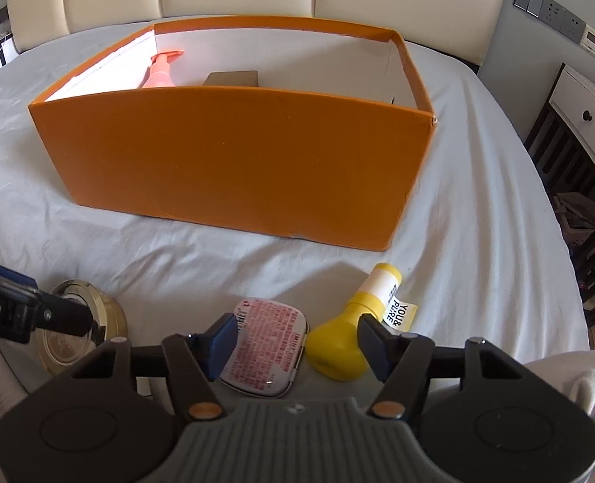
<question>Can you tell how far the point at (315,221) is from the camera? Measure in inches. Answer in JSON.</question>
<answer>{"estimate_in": 8.5}</answer>
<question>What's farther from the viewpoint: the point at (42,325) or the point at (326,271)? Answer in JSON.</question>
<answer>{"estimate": "point at (326,271)"}</answer>
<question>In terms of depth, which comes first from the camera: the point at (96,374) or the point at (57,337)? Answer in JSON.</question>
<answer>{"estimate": "point at (96,374)"}</answer>
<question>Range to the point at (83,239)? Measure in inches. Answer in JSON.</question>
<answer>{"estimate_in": 9.0}</answer>
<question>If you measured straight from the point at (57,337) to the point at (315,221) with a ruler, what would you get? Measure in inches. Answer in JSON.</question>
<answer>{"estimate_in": 7.8}</answer>
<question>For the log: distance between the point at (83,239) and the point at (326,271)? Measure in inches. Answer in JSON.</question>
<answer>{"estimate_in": 8.3}</answer>
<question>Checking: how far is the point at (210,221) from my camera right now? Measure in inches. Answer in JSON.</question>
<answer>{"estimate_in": 9.3}</answer>
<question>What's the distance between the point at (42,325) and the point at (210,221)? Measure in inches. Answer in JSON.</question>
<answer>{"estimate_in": 5.9}</answer>
